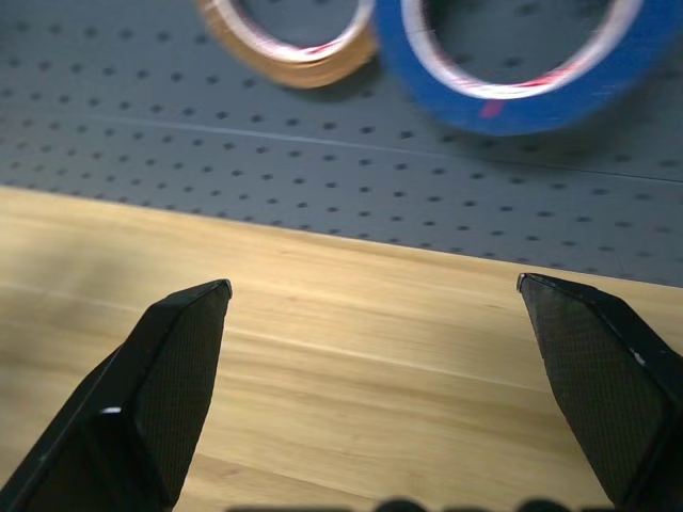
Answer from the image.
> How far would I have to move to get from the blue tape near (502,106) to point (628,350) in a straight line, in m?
about 0.161 metres
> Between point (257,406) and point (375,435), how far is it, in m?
about 0.077 metres
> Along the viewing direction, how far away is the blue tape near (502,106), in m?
about 0.199 metres
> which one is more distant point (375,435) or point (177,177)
point (177,177)
